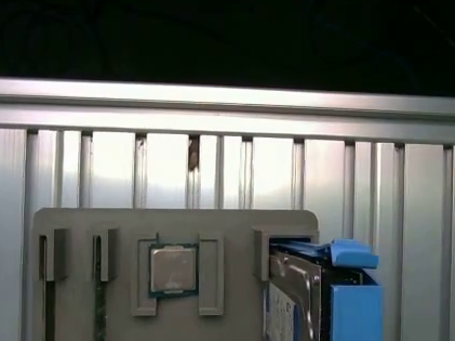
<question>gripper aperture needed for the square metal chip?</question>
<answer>3.3cm wide.</answer>
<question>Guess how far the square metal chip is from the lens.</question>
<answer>Depth: 30.4cm.</answer>
